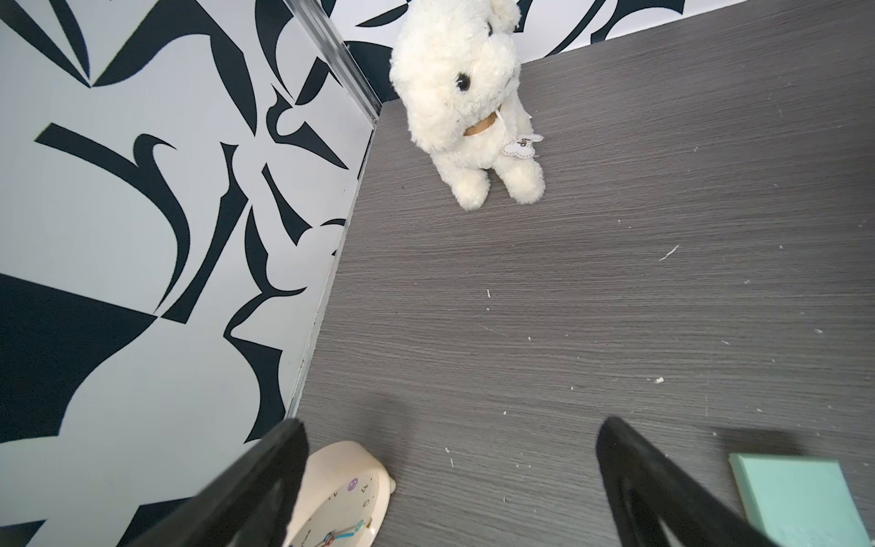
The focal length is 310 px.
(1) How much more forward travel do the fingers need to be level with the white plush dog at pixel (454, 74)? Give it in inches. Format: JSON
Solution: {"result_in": 9}
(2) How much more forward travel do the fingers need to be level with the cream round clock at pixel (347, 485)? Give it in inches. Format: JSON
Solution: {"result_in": 3}
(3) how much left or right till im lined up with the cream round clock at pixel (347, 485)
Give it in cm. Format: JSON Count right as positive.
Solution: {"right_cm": -8}
